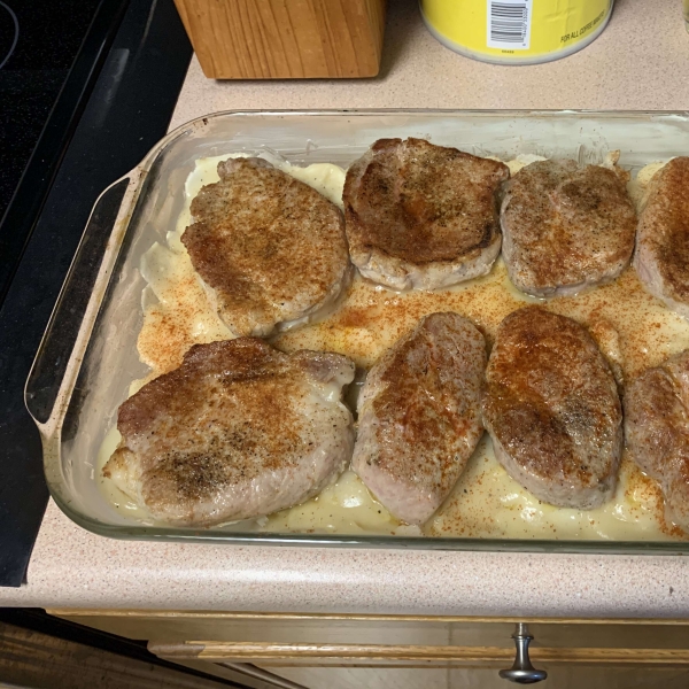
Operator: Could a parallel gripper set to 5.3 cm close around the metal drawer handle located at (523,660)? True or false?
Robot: true
